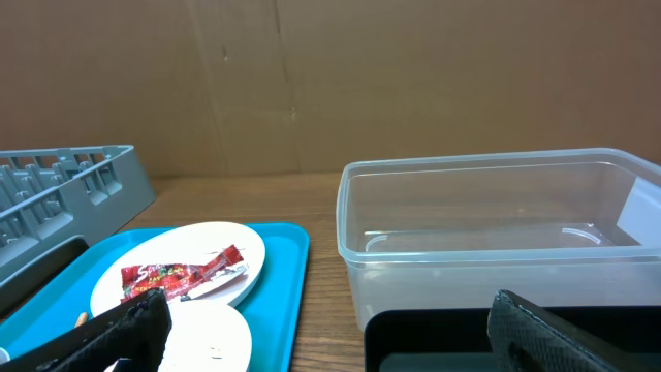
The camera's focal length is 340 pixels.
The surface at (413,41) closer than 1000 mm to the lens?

Yes

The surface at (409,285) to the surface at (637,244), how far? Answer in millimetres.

About 273 mm

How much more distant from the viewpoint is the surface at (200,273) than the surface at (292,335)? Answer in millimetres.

About 61 mm

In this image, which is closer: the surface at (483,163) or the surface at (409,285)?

The surface at (409,285)

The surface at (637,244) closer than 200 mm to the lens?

No

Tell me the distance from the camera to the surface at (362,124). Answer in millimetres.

About 598 mm

